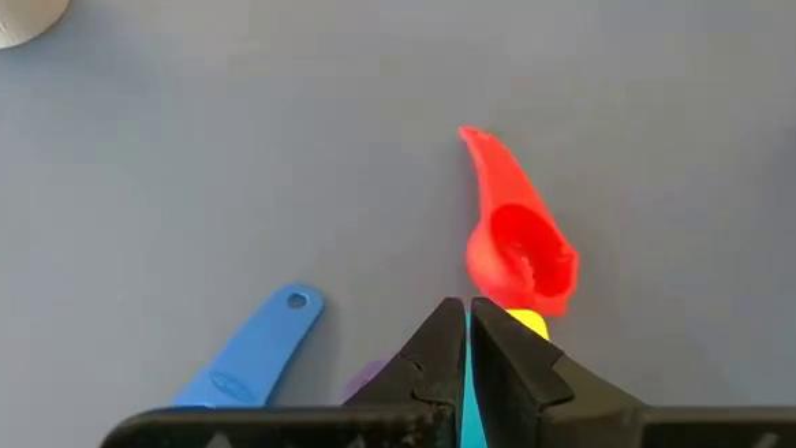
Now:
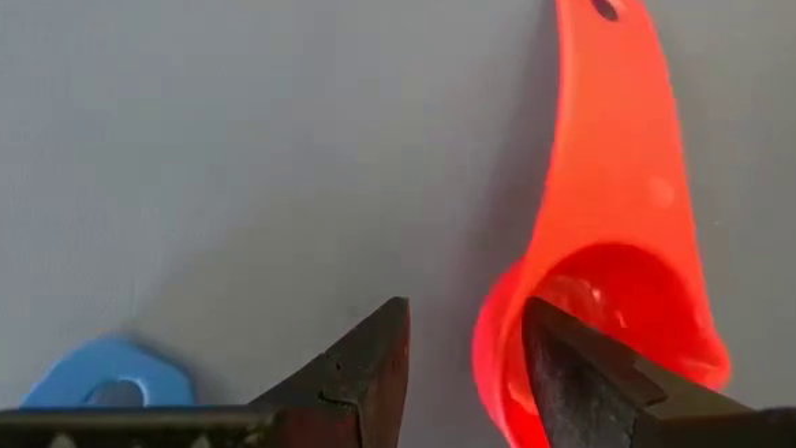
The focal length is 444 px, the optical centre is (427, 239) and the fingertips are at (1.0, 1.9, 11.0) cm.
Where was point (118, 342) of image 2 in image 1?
[295, 285]
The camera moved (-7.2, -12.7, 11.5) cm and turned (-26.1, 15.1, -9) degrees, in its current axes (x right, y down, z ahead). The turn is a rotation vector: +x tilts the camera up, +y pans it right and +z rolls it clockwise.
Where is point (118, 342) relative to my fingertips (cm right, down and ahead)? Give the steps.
Match in image 1: (295, 285)
Lens distortion: small
Corrected for the turn = (295, 285) rotated by (26.1, -15.1, 9) degrees = (146, 30)
Disparity in y = 30 − 342 = -312 px
Pixels from centre = 30 − 239 = -209 px
Depth = (focal length × move down − pixels from centre × move ahead) / disparity = (444 × (-12.7) − (-209) × 11.5) / (-312) = (-5638.8 − (-2403.5)) / (-312) = -3235.3 / (-312) = 10.4 cm
Right of the camera = (x − centre x) × depth / focal length = (118 − 427) × 10.4 / 444 = -7.2 cm
Down from the camera = (y − centre y) × depth / focal length = (342 − 239) × 10.4 / 444 = 2.4 cm
From the fingertips = (right, down, depth) − fingertips = (-7.2, 2.4, 10.4) − (1.0, 1.9, 11.0) = (-8.2, 0.5, -0.6) cm
Would the fingertips close on that exact spot? no
